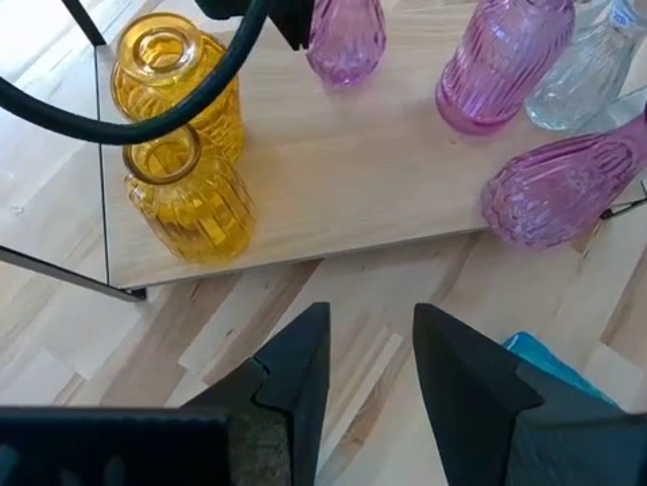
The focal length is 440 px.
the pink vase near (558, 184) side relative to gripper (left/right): right
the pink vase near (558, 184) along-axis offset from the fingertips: 6 in
